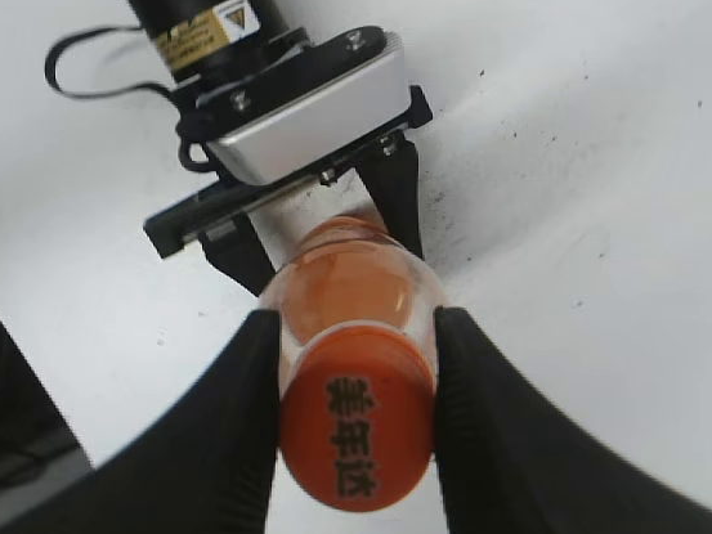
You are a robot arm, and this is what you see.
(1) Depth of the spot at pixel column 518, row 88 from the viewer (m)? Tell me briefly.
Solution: Its depth is about 0.335 metres.
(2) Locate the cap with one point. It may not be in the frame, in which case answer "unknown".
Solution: column 357, row 427
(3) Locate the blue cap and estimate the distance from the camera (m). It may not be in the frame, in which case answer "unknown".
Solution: unknown
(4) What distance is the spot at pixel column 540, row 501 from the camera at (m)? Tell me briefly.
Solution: The camera is 0.065 metres from the spot at pixel column 540, row 501.
